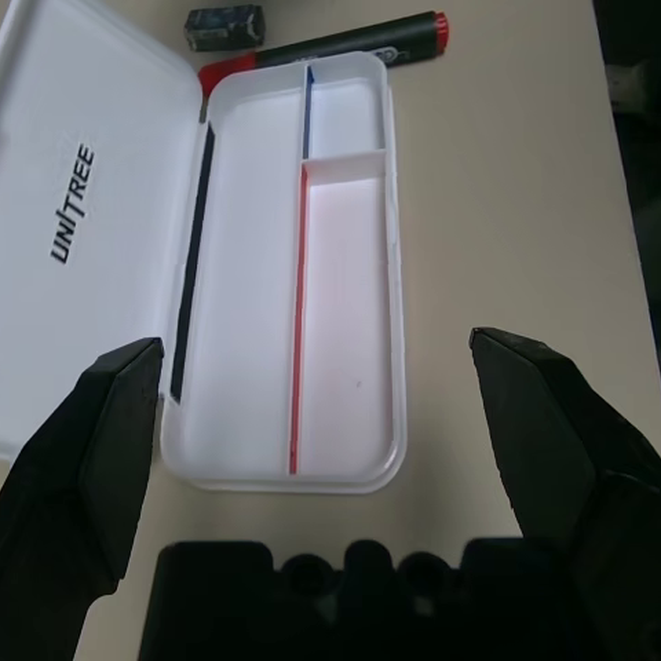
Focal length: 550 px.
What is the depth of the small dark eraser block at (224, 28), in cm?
30.6
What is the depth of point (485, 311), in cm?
20.7
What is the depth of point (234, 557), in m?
0.07
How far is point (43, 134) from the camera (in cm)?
20.3
